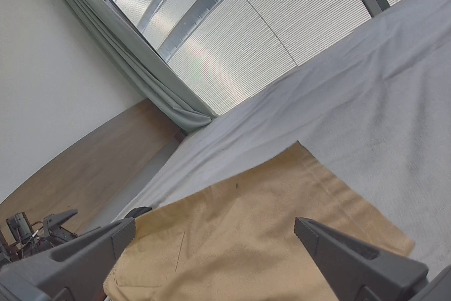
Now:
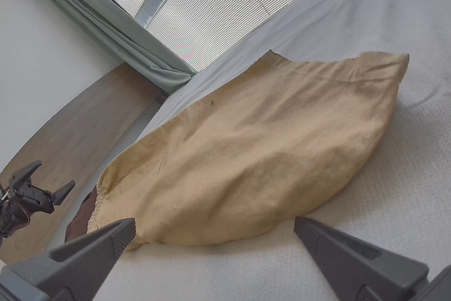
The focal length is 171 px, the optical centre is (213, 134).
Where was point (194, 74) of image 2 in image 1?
[214, 117]
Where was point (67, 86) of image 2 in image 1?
[90, 115]
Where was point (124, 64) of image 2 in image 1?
[147, 100]
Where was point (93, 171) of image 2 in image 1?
[107, 203]
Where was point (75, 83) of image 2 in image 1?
[98, 113]
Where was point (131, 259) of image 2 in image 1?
out of view
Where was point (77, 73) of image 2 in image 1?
[101, 104]
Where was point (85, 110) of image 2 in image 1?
[105, 142]
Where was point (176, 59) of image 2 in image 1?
[197, 101]
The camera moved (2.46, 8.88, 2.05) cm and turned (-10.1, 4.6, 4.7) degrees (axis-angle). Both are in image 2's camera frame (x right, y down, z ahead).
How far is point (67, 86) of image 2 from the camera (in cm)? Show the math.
In image 1: (90, 115)
Lens distortion: too large to triangulate
Depth ~ 87.9 cm
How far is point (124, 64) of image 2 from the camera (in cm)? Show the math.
In image 1: (147, 100)
Lens distortion: too large to triangulate
Depth ~ 120.6 cm
